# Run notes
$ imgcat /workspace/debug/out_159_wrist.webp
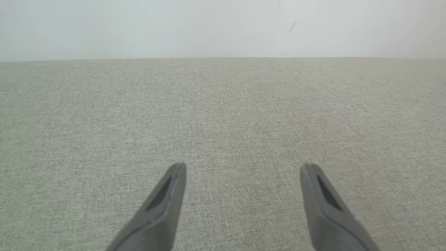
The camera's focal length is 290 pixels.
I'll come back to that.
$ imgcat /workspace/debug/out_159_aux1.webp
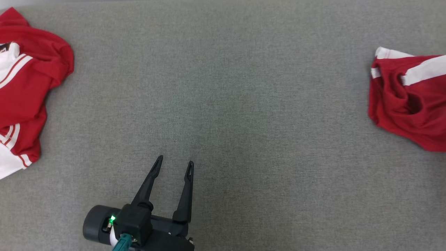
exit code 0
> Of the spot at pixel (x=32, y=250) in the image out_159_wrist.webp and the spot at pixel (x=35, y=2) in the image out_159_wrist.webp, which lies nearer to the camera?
the spot at pixel (x=32, y=250) in the image out_159_wrist.webp
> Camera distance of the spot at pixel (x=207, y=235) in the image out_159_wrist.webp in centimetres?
15.4 centimetres
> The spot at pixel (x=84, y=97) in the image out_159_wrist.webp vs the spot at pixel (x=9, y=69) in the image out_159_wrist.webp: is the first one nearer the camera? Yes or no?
yes
